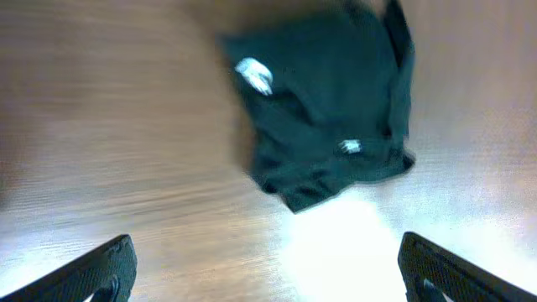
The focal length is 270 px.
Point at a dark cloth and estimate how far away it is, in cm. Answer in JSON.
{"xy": [336, 55], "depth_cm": 21.8}
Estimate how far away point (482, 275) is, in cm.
6.3
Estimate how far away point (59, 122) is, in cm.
21.5
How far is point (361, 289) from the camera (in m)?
0.34
